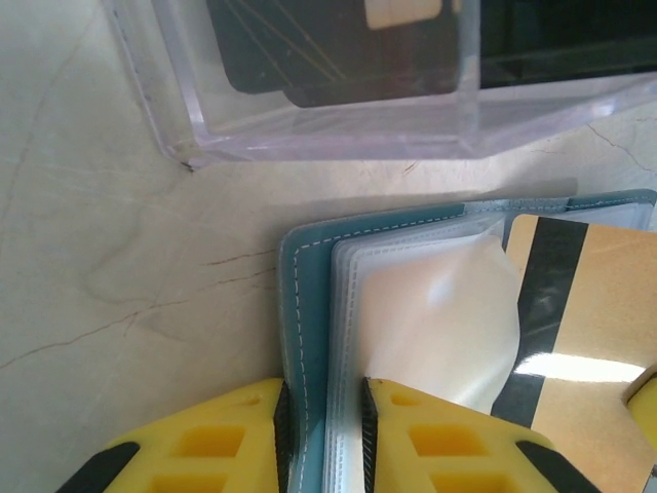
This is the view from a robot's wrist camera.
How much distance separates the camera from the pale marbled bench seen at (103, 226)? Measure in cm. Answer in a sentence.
The pale marbled bench seen at (103, 226) appears at a camera distance of 6.4cm.
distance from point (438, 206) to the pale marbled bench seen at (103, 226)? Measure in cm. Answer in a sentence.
Between point (438, 206) and the pale marbled bench seen at (103, 226), the distance is 7.7cm.
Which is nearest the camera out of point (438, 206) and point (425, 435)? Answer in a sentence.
From the camera's viewpoint, the closer of point (438, 206) and point (425, 435) is point (425, 435).
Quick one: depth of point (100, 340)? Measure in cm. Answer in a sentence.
Measured from the camera, point (100, 340) is 6.9cm away.
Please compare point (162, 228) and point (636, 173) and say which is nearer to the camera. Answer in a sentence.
Out of point (162, 228) and point (636, 173), closest to the camera is point (162, 228).
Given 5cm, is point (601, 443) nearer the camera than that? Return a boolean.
False
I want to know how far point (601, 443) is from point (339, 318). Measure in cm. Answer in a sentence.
The distance separating point (601, 443) and point (339, 318) is roughly 9.8cm.
